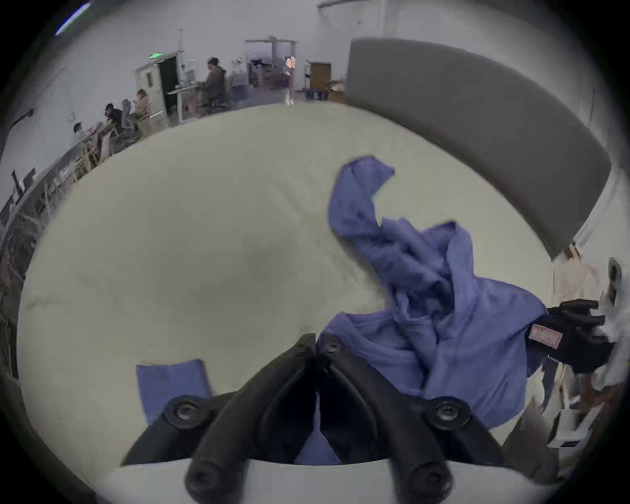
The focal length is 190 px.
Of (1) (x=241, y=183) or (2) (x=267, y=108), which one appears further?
(2) (x=267, y=108)

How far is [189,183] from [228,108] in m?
4.211

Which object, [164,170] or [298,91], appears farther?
[298,91]

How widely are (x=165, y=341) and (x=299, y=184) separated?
30.3 cm

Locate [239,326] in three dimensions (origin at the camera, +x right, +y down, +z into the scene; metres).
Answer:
(-0.076, 0.073, 0.166)

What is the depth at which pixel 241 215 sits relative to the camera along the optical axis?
25.8 cm

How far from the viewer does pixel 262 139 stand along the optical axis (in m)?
0.449

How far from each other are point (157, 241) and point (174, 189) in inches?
5.62

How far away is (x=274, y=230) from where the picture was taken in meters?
0.244

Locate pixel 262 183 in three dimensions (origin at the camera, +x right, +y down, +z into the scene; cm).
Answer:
(-9.3, -12.3, 31.1)

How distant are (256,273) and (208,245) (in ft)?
0.267

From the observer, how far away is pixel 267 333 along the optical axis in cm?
16.6

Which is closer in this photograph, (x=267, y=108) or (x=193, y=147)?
(x=193, y=147)

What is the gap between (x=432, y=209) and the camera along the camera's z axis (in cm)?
31.3

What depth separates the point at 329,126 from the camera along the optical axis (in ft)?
1.869

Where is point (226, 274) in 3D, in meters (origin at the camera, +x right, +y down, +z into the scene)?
(-0.102, 0.026, 0.199)

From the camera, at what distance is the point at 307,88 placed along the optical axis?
392.5 centimetres

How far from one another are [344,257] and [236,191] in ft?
0.701

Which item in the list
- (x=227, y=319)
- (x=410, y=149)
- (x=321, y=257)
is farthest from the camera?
(x=410, y=149)

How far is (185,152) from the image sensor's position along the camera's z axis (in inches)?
16.19

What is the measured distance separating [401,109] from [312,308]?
3.386 feet

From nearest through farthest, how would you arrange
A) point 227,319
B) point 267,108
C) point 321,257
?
point 227,319, point 321,257, point 267,108

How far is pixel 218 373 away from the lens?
0.443 ft
